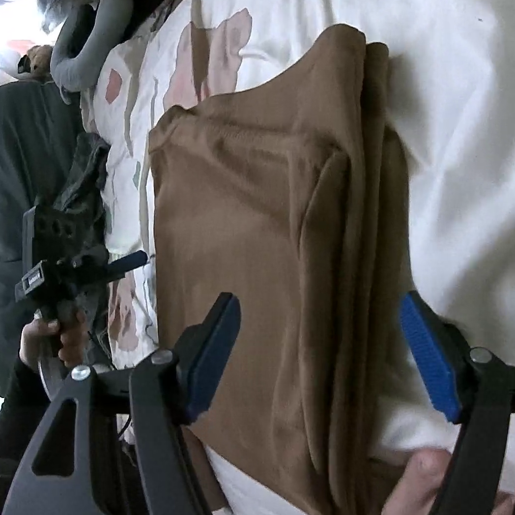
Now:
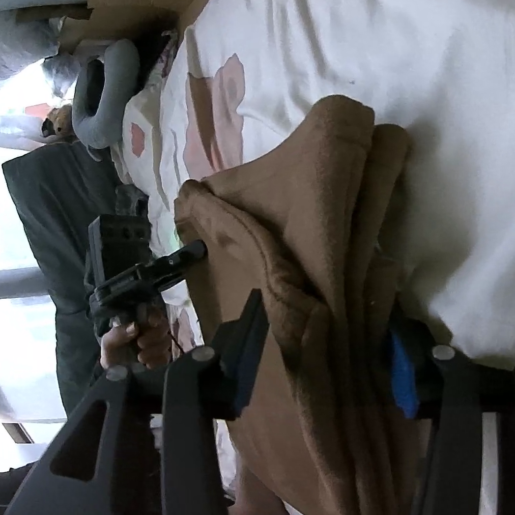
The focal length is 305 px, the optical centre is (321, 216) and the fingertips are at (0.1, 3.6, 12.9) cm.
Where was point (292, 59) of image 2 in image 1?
[304, 14]
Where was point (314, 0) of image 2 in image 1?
out of view
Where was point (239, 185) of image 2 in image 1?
[233, 106]
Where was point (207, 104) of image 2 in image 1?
[204, 50]
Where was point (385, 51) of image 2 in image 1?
[383, 14]
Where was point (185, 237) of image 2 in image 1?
[155, 168]
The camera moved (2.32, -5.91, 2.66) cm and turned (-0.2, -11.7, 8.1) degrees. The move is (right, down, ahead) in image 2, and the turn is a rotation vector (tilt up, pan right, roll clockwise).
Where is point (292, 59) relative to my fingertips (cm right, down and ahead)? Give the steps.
Match in image 1: (304, 14)
Lens distortion: too large to triangulate
Depth by eye ≈ 17.5 cm
Right of the camera ≈ -1.9 cm
Down from the camera ≈ -10.0 cm
Offset = (right, down, depth) - fingertips = (-1.9, -10.0, 17.5) - (0.1, 3.6, 12.9) = (-2.0, -13.6, 4.6) cm
Would closing now pinch that exact spot? no
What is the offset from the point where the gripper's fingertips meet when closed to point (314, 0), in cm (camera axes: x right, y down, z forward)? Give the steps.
Match in image 1: out of view, so can't triangulate
Depth by eye ≈ 15.0 cm
Right of the camera ≈ -0.4 cm
Down from the camera ≈ -13.1 cm
Offset = (right, down, depth) - fingertips = (-0.4, -13.1, 15.0) - (0.1, 3.6, 12.9) = (-0.5, -16.7, 2.1) cm
Would closing now pinch that exact spot? no
